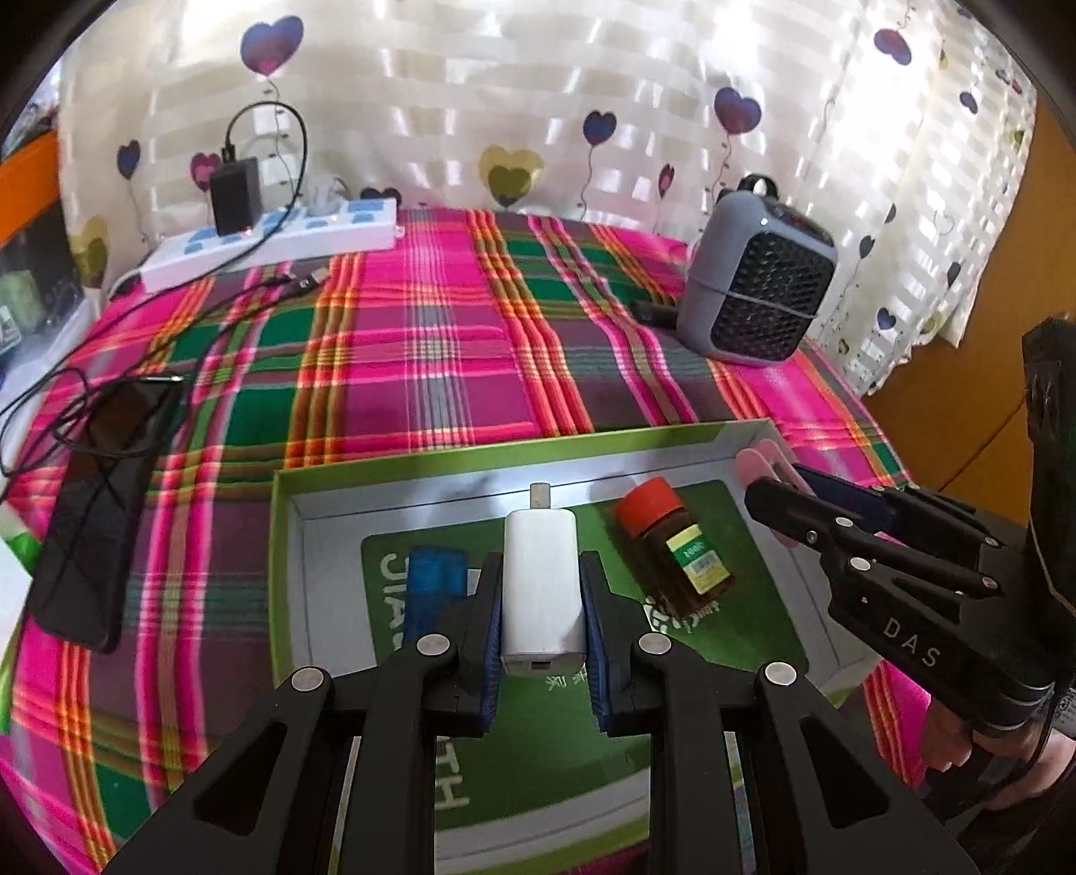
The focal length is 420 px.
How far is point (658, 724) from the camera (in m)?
0.060
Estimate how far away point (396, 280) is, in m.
0.272
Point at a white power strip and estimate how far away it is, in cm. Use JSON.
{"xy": [270, 243], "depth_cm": 25.8}
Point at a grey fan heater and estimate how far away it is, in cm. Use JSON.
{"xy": [760, 276], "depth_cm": 23.0}
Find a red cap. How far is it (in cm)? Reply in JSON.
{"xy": [649, 508], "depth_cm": 16.1}
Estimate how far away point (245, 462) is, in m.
0.162
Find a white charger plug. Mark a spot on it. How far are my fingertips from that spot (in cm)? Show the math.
Where the fingertips would meet: at (536, 565), depth ~ 13.1 cm
White charger plug: at (542, 583), depth ~ 9.5 cm
Ahead = object depth - fingertip depth = 9.5 - 13.1 = -3.6 cm
Right of the fingertips ~ 0.2 cm
Down from the fingertips ~ -0.5 cm
Distance = sqrt(ahead**2 + right**2 + down**2) = sqrt((-3.6)**2 + 0.2**2 + (-0.5)**2) = 3.6 cm
